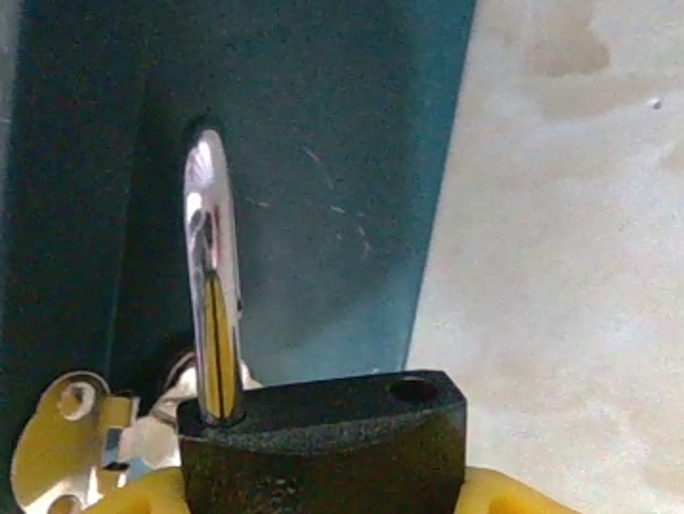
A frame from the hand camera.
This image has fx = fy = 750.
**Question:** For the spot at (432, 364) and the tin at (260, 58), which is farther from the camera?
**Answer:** spot at (432, 364)

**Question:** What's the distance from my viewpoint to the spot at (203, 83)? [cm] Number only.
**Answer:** 9.3

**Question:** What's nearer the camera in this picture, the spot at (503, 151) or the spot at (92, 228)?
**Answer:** spot at (92, 228)

